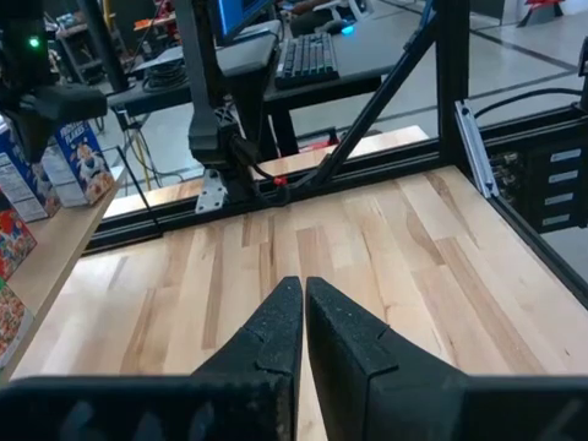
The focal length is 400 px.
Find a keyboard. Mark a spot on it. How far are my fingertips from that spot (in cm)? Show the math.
Where the fingertips would meet: pixel (303, 293), depth ≈ 11.0 cm
Keyboard: pixel (308, 61), depth ≈ 105.7 cm
Forward = object depth - fingertip depth = 105.7 - 11.0 = 94.7 cm
Right of the fingertips ≈ 10.0 cm
Down from the fingertips ≈ -45.3 cm
Straight-line distance = √(forward² + right² + down²) = √(94.7² + 10.0² + (-45.3)²) = 105.5 cm
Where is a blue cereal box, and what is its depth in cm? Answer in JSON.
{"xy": [74, 161], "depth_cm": 50.4}
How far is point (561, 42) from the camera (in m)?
3.271
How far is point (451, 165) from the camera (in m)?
0.648
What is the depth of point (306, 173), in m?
0.715
